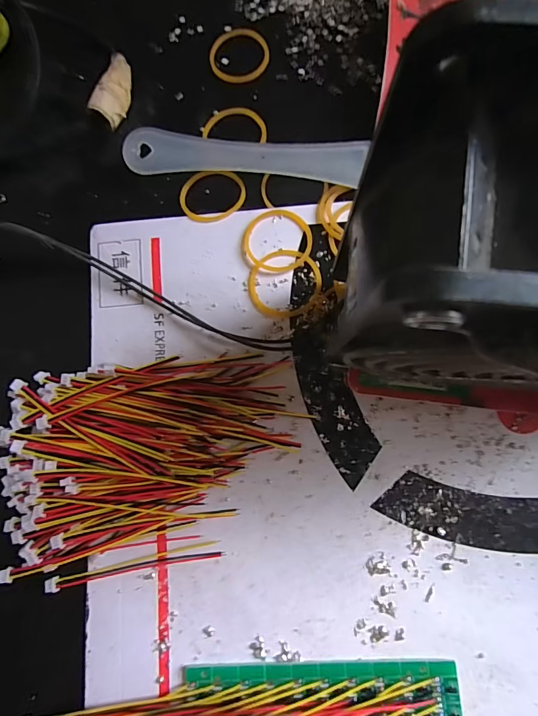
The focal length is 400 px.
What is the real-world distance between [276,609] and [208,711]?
0.134 feet

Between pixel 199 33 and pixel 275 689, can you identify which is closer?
pixel 275 689

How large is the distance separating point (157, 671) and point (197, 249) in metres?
0.172

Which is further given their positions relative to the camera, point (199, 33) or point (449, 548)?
point (199, 33)

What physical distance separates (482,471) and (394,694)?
87 millimetres

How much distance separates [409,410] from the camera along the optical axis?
0.162 m

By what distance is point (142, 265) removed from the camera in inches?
7.03

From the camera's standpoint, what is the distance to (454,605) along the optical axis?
0.149 metres

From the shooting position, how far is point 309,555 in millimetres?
154

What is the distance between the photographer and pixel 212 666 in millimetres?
150

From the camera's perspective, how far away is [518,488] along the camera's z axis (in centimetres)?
15.4

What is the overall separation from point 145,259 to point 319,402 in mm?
101

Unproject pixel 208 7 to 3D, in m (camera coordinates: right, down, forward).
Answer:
(-0.031, -0.179, 0.202)

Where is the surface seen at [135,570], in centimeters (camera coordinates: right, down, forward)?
(-5.4, 8.5, 15.9)

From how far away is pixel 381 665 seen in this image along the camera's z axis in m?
0.147

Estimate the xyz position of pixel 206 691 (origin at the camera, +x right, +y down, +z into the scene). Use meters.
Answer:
(-0.023, 0.124, 0.147)

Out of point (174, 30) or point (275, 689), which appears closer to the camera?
point (275, 689)

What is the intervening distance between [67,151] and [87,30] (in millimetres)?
66

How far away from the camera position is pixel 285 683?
0.147 m

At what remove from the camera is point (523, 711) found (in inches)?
5.57

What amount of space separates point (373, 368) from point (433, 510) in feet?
0.197
